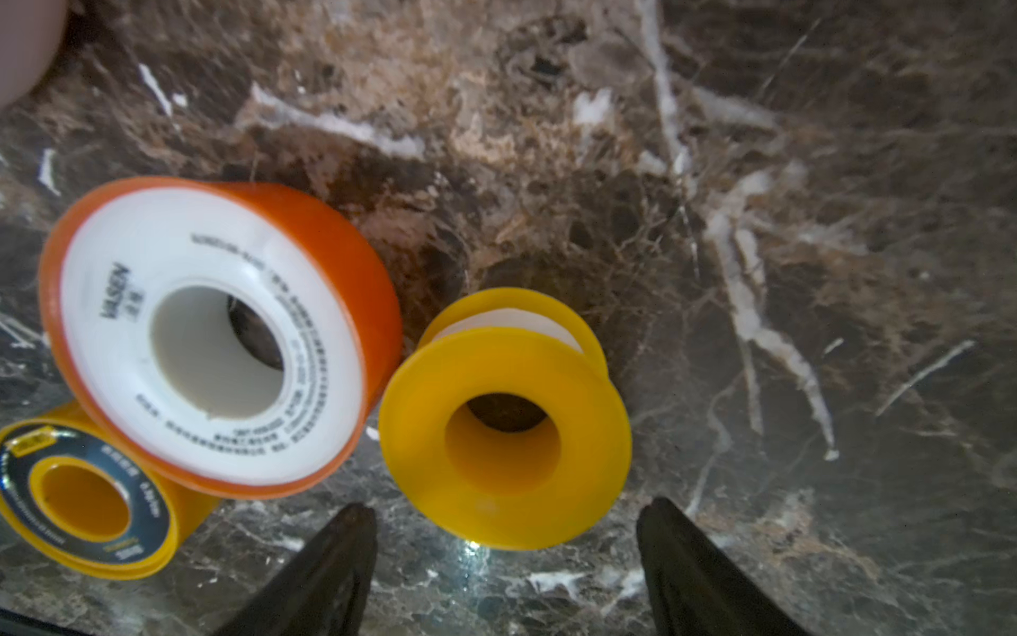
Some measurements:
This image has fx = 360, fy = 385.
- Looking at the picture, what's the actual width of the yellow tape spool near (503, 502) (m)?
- About 0.057 m
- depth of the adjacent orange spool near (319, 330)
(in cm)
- About 7.7 cm
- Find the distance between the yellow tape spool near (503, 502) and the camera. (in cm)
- About 8.8 cm
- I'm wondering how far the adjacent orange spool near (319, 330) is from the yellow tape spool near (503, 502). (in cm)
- About 5.7 cm
